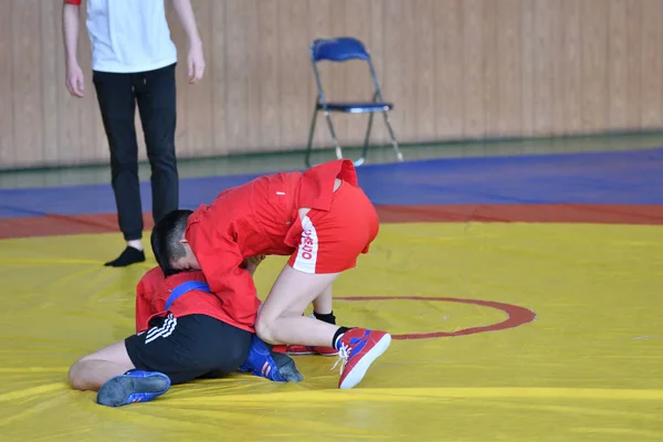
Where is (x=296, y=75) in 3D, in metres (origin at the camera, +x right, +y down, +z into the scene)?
(-0.28, -1.19, 20.05)

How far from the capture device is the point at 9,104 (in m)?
17.8

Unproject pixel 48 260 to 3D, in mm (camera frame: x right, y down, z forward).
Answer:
(-1139, 158, 9859)

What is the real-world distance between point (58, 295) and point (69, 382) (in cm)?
266

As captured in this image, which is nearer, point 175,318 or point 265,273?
point 175,318

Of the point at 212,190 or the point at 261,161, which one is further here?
the point at 261,161

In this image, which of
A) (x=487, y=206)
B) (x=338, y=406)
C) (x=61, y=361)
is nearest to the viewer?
(x=338, y=406)

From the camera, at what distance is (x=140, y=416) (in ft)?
17.1

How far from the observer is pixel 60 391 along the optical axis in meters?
5.64

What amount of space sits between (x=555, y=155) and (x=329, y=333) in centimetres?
1337

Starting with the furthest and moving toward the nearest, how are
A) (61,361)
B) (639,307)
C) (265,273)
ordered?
1. (265,273)
2. (639,307)
3. (61,361)

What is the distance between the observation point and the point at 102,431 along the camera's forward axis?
5.02 meters

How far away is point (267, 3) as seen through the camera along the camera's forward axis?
19.7 metres

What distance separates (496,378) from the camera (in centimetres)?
573

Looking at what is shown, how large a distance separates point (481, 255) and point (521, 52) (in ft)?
41.1

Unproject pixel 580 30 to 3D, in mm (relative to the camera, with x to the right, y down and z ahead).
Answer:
(2290, -1752, 22547)

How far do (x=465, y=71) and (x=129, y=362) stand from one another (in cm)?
1593

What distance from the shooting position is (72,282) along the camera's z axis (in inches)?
350

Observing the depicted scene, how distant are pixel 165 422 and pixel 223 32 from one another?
1441 centimetres

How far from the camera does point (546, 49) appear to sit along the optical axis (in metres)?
22.2

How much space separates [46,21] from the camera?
58.4ft

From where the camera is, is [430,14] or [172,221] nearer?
[172,221]

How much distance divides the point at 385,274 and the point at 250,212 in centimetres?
295
